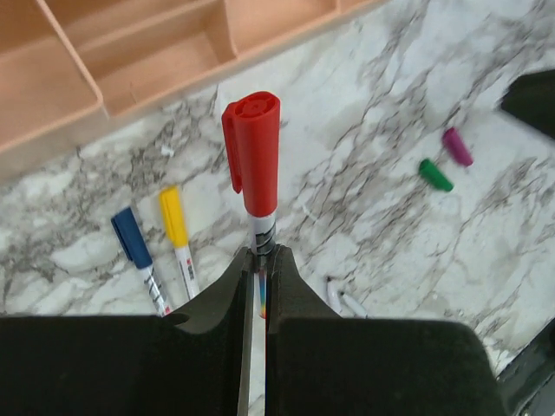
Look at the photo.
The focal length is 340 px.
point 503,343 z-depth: 395 millimeters
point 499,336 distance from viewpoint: 390 millimeters
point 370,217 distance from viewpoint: 302 millimeters
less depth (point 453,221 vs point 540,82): point 540,82
